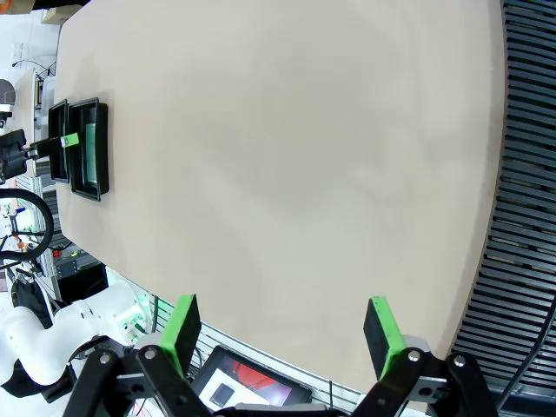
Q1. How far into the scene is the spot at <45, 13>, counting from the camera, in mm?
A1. It's roughly 1871 millimeters from the lens.

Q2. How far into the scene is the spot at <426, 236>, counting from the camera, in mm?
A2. It's roughly 254 millimeters from the lens.

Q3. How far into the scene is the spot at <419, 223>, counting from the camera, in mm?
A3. It's roughly 256 millimeters from the lens.

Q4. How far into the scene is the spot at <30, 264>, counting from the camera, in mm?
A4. It's roughly 1542 millimeters from the lens.

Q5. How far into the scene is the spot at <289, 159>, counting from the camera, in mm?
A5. It's roughly 312 millimeters from the lens.

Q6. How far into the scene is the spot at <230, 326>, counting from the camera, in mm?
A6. It's roughly 414 millimeters from the lens.

